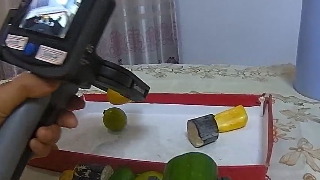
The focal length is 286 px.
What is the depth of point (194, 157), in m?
0.143
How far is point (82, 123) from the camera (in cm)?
44.9
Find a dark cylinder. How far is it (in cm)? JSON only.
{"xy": [88, 179], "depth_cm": 26.5}
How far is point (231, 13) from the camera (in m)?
1.316
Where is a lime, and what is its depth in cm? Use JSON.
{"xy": [114, 119], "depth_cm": 40.2}
